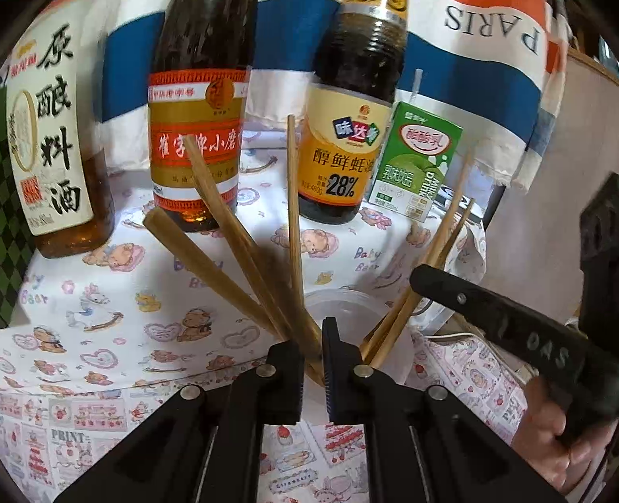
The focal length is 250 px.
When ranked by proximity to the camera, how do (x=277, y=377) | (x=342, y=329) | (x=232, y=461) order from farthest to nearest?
(x=342, y=329)
(x=277, y=377)
(x=232, y=461)

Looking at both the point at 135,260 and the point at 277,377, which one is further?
the point at 135,260

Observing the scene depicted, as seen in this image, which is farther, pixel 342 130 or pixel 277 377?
pixel 342 130

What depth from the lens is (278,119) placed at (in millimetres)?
159

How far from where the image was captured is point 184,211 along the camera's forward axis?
0.450 ft

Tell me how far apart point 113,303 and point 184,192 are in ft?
0.271

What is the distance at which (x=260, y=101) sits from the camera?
0.149 meters

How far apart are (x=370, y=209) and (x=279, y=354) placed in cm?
16.9

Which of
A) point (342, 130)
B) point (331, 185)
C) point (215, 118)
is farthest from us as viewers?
point (331, 185)

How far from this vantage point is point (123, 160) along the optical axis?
0.418 ft

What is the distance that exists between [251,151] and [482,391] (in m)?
0.414

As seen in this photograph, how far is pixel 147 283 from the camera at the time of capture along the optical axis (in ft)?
0.392

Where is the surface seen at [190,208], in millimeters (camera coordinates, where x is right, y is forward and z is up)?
(-73, 137, 27)

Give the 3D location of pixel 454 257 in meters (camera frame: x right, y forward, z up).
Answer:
(0.223, 0.329, -0.008)

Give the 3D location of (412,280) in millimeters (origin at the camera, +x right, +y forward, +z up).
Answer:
(64, 142, -18)

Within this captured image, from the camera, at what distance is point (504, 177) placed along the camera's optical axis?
0.174 meters

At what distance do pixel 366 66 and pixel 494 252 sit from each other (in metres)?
0.330

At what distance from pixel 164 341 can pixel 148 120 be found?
15.5cm

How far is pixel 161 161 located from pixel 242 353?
184 mm

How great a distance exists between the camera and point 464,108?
185 mm

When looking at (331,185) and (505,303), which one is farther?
(331,185)

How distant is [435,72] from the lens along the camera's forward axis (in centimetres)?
17.9

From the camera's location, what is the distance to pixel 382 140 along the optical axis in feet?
0.518
